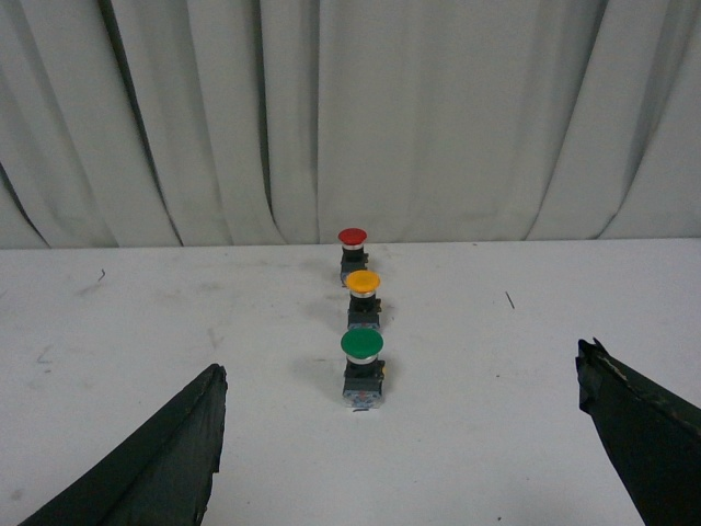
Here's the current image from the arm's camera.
farthest of pixel (348, 19) and pixel (137, 467) - pixel (348, 19)
pixel (180, 282) depth estimate - 63.2 cm
pixel (231, 21) z-depth - 50.7 cm
